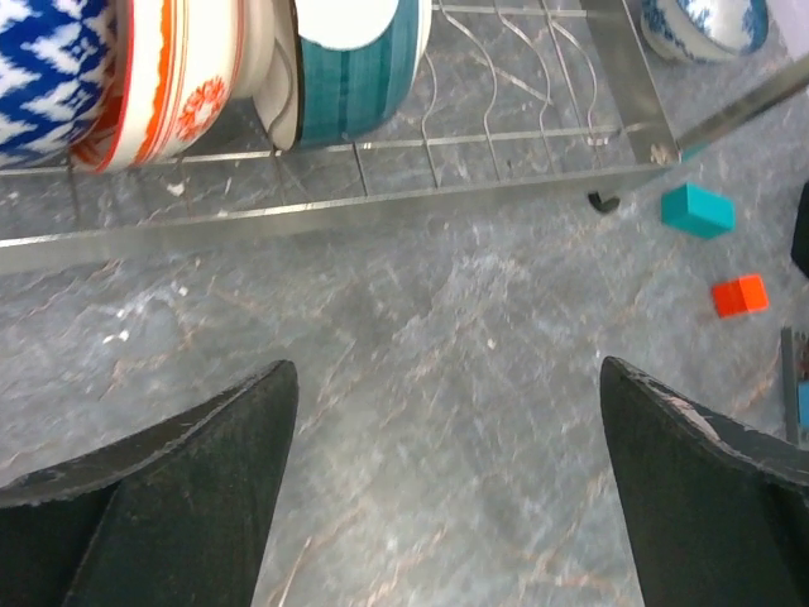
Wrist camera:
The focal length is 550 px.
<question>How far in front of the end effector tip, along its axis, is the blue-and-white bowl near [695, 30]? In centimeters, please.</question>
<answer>approximately 32.7 cm</answer>
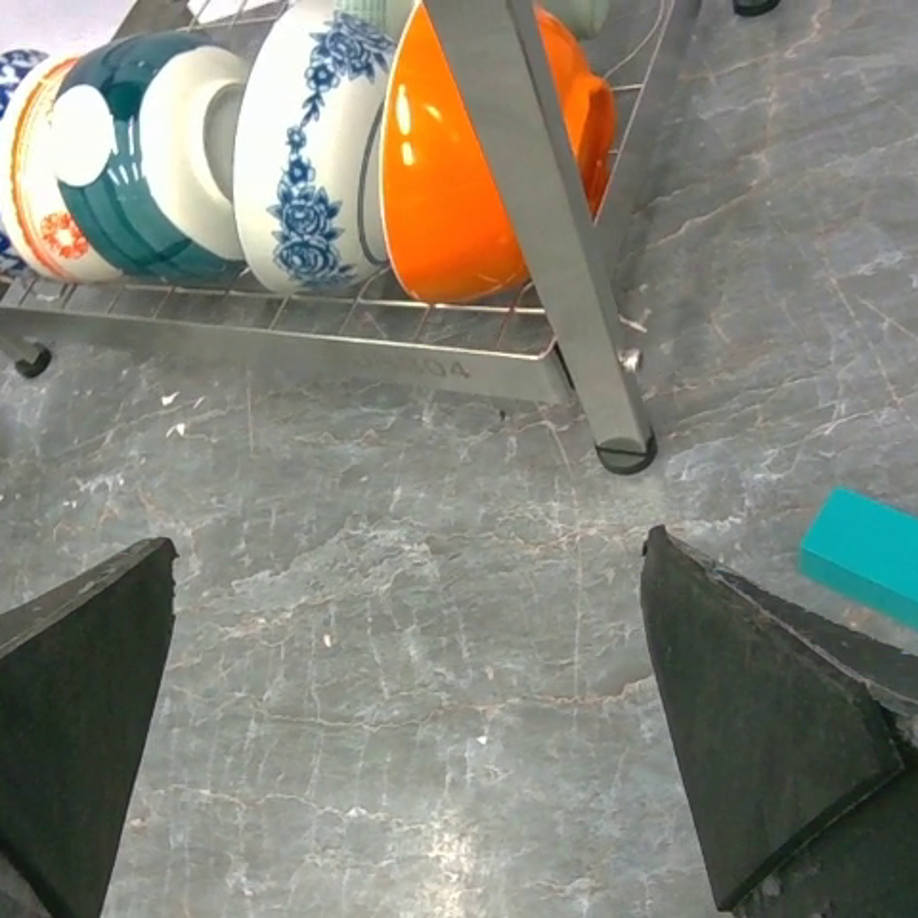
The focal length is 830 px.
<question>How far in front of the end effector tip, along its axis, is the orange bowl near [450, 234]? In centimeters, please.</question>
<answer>approximately 15.4 cm</answer>
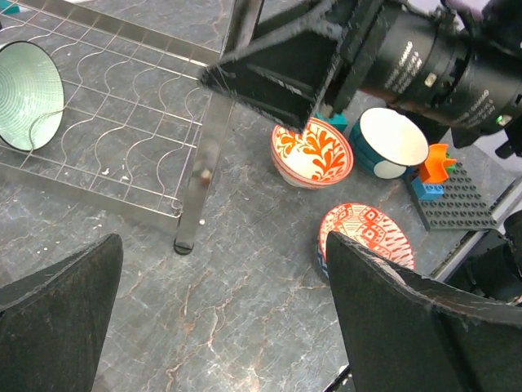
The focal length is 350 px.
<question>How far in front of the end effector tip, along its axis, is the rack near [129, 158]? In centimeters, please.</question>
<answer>approximately 25.3 cm</answer>
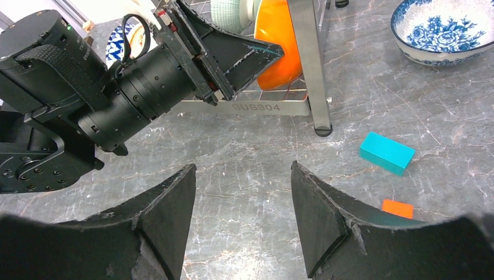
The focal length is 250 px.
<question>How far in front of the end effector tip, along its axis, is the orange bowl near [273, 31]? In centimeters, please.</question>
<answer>approximately 18.1 cm</answer>
